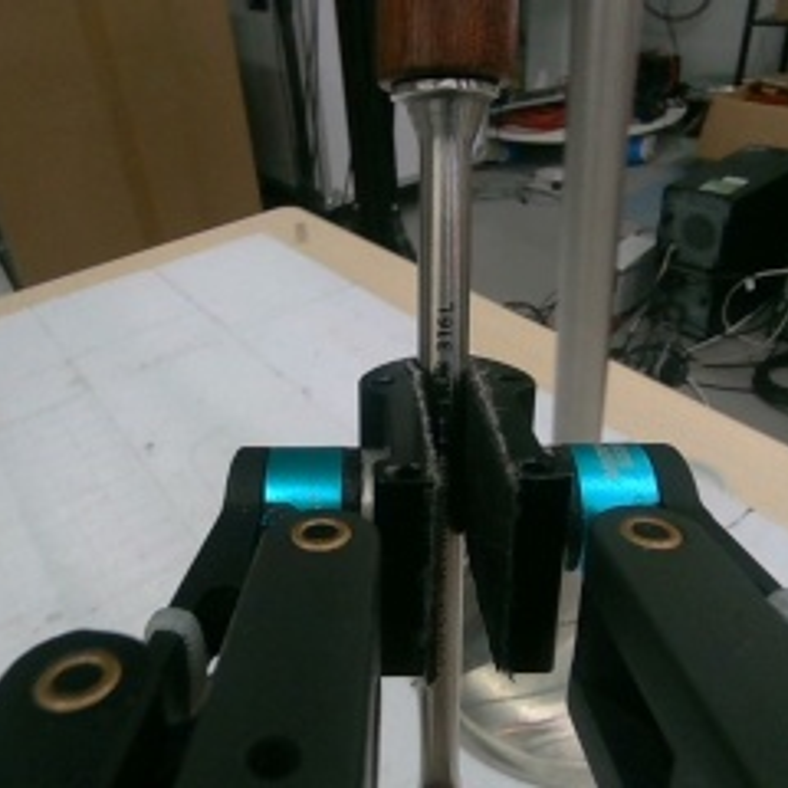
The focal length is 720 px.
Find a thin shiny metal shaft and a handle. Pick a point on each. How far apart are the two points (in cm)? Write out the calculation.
Thin shiny metal shaft: at (448, 103), depth ~ 9.1 cm
Handle: at (441, 41), depth ~ 8.9 cm
Difference in the image plane ~ 0.7 cm
Depth difference = 9.1 - 8.9 = 0.2 cm
Straight-line distance = sqrt(difference in the image plane**2 + depth difference**2) = sqrt(0.7**2 + 0.2**2) = 0.7 cm
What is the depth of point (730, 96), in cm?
237.1
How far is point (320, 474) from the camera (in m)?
0.09
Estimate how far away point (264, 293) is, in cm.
68.6
